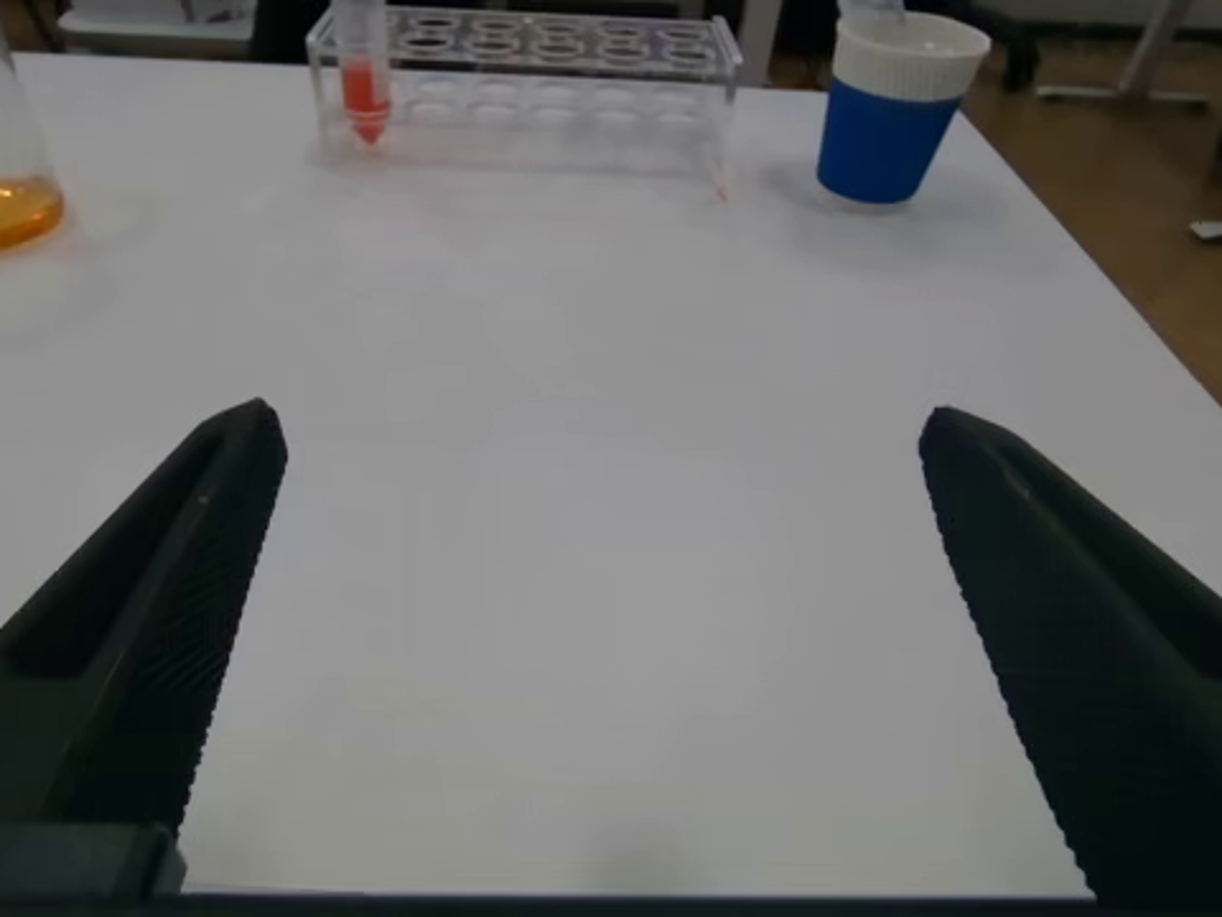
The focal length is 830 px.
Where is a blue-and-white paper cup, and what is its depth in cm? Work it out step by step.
Location: (907, 62)
Opposite edges: (830, 99), (951, 116)
Size in the image = √((951 − 830)² + (116 − 99)²) = 122 px
True size ≈ 6.3 cm
Distance from the camera = focal length × true size / size in the image = 830 × 6.3 / 122 = 42.9 cm
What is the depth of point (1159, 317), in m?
1.74
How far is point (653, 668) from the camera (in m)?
0.26
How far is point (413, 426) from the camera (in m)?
0.33
